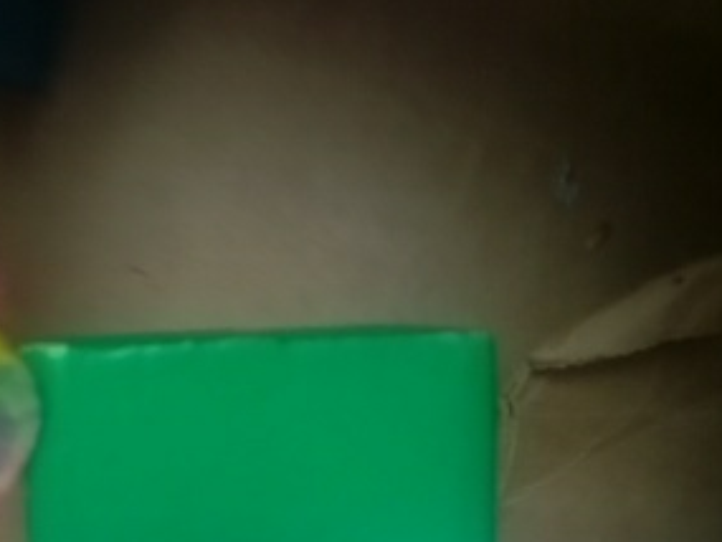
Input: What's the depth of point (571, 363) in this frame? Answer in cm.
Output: 12 cm
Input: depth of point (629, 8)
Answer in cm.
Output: 12 cm
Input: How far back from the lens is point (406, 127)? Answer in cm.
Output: 12 cm
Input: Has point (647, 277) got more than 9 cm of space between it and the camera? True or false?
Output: true
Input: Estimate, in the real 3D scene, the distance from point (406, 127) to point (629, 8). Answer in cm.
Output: 3 cm
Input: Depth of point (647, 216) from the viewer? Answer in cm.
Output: 13 cm
